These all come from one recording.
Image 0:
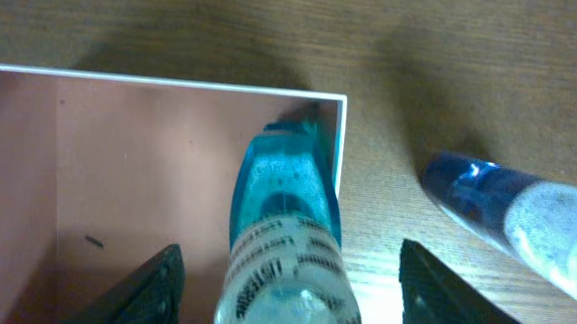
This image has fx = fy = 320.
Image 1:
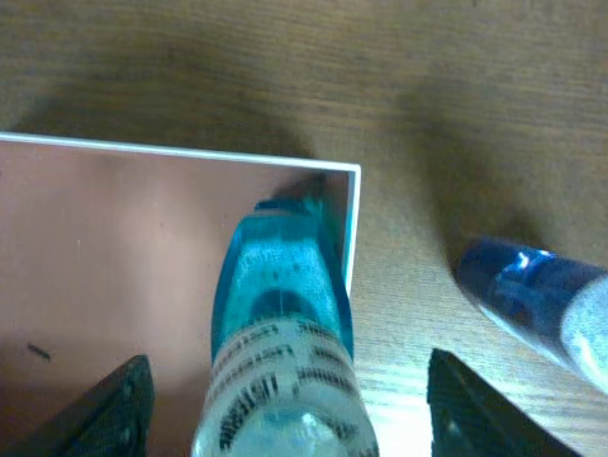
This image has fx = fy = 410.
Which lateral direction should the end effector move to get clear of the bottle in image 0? left
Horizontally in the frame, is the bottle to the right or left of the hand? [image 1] right
